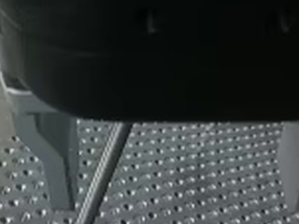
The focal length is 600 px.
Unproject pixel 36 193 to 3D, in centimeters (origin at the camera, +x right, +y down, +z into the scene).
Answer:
(-8.1, 5.8, 42.8)

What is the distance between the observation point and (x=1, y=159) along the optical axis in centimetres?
44.8

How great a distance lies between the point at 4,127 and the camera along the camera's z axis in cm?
48.8

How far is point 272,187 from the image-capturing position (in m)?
0.558

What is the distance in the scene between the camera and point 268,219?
20.07 inches

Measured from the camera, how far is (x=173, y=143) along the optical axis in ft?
1.853

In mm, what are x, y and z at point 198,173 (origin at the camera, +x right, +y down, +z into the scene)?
(44, 55, 535)

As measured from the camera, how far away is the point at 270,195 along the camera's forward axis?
54.6 centimetres

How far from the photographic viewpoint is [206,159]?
562mm

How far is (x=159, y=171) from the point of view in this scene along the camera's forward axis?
0.514 m

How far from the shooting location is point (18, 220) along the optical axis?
1.294 feet
